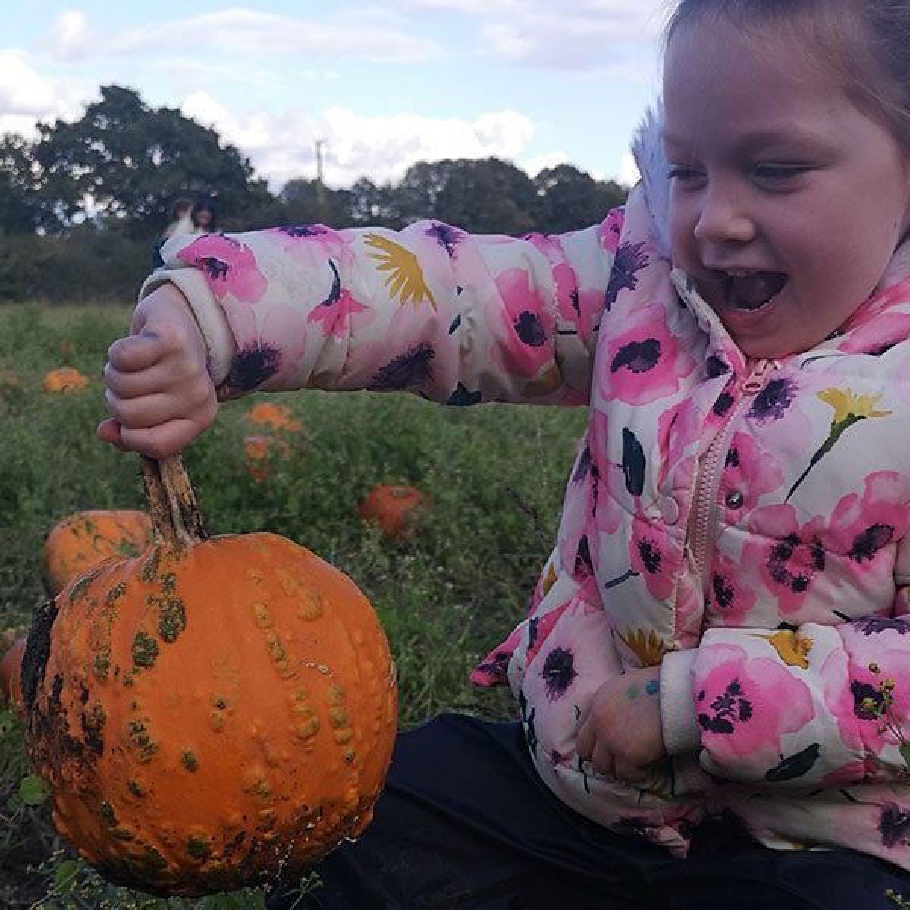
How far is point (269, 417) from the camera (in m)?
4.781
